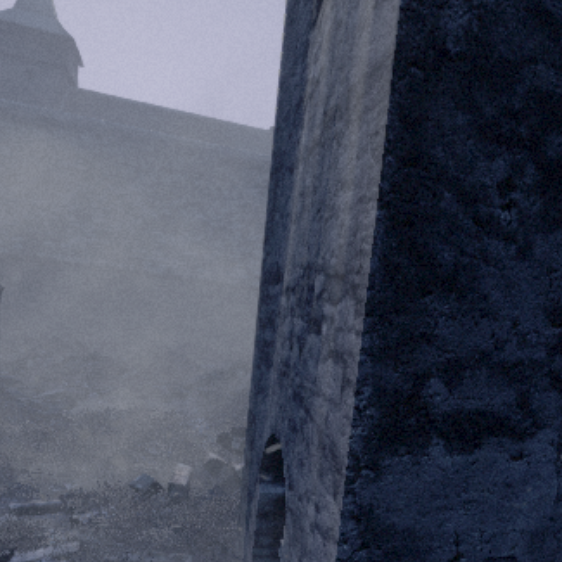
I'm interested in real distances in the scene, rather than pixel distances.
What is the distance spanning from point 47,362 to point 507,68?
14.3 m

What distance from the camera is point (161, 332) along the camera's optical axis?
22.2 metres

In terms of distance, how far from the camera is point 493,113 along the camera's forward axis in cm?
258

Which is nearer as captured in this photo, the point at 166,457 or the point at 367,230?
the point at 367,230

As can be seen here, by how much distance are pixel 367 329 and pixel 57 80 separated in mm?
39922

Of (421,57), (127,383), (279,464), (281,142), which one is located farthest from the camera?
(127,383)

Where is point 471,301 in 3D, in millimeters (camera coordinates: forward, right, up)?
(2552, 910, -100)

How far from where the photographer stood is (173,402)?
13511 millimetres

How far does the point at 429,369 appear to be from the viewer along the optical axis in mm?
2512

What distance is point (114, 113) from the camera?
39.9m

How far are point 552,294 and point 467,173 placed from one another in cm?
74

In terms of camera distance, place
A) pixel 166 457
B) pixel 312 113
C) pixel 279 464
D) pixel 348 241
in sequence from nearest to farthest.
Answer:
pixel 348 241
pixel 312 113
pixel 279 464
pixel 166 457

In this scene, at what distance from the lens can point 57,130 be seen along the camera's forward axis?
27248mm

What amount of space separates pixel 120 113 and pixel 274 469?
38201mm

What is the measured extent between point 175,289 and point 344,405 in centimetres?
2015

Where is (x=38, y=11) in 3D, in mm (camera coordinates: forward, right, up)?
(39215, -13316, 14908)

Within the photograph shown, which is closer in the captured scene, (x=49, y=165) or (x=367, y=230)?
(x=367, y=230)

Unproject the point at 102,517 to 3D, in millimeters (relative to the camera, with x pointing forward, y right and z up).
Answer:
(6225, -1944, -2658)

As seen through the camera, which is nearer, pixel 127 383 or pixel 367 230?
pixel 367 230

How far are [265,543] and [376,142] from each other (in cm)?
366

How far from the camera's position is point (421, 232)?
2511 mm

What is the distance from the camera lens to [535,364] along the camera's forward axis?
2611 millimetres

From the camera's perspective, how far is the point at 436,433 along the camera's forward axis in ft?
8.25
